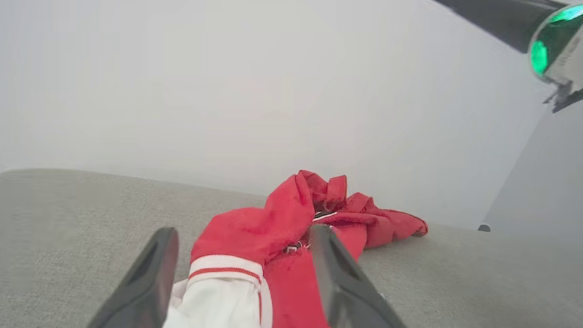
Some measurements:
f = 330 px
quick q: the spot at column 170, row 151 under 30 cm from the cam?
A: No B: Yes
A

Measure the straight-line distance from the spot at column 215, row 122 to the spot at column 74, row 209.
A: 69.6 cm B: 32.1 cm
B

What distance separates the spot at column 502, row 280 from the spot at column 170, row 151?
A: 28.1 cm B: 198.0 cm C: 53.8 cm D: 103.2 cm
C

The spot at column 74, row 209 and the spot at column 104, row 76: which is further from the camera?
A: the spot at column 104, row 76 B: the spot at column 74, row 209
A

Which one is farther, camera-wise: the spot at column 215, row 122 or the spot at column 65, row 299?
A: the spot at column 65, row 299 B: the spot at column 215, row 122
B

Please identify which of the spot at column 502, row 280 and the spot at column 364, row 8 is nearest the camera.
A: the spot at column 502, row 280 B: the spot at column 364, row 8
A

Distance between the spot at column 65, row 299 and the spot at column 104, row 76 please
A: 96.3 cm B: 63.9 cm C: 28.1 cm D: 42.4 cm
D

